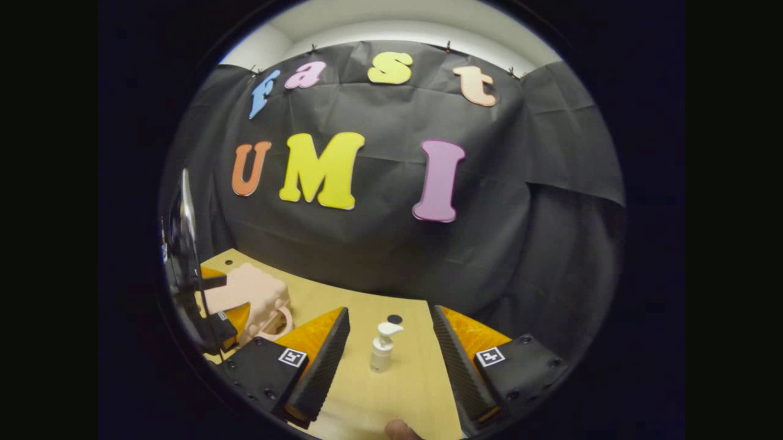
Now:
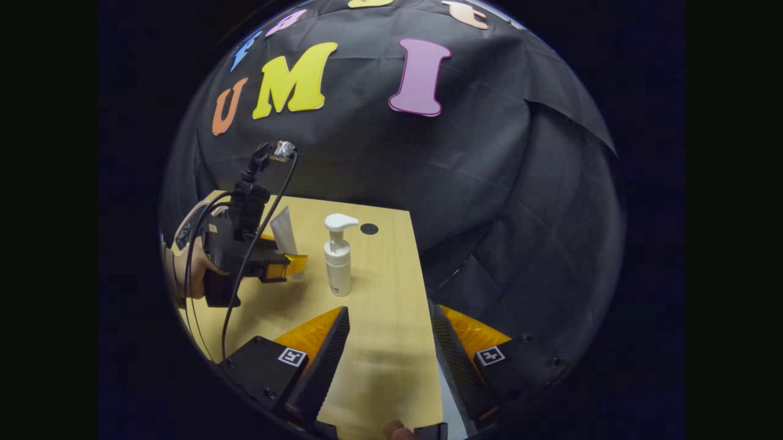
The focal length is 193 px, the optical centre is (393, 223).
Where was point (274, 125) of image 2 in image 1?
[304, 213]
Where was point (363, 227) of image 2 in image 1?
[390, 318]
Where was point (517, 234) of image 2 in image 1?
[522, 309]
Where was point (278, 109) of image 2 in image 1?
[307, 198]
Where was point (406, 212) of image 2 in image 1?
[424, 302]
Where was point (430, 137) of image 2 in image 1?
[446, 237]
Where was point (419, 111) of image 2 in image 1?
[438, 218]
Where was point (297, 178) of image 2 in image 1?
[326, 269]
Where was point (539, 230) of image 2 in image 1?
[541, 303]
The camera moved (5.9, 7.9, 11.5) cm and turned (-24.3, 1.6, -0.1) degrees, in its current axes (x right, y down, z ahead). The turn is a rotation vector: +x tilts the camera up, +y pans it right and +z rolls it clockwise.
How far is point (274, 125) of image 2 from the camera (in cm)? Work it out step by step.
In image 1: (304, 213)
Lens distortion: too large to triangulate
Depth by eye ~ 49.6 cm
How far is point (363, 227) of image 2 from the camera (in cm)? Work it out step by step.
In image 1: (390, 318)
Lens distortion: too large to triangulate
Depth by eye ~ 58.4 cm
